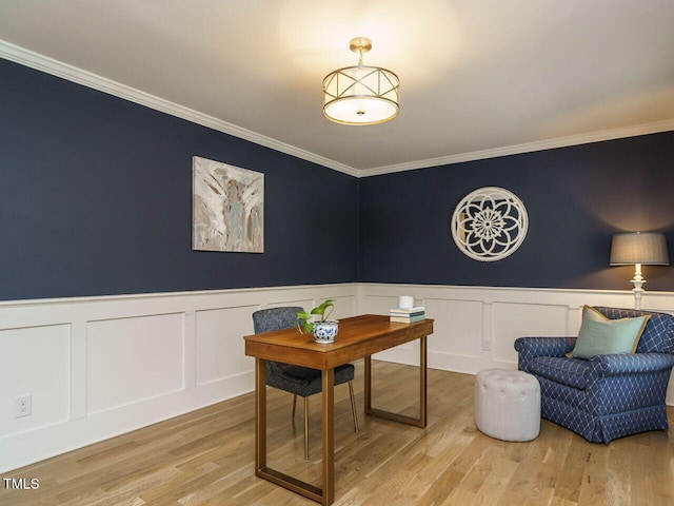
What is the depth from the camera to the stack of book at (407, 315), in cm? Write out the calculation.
Edge pixels: (389, 317), (425, 313)
Real size across the line of sight ≈ 25.9 cm
Size in pixels = √((425 - 389)² + (317 - 313)²) = 36 px
Focal length ≈ 430 px
Distance = focal length × real size / size in pixels = 430 × 25.9 / 36 = 309.4 cm
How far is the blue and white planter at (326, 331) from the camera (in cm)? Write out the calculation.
Edge pixels: (311, 331), (338, 331)
Real size across the line of sight ≈ 14.0 cm
Size in pixels = 338 - 311 = 27 px
Distance = focal length × real size / size in pixels = 430 × 14.0 / 27 = 223.0 cm
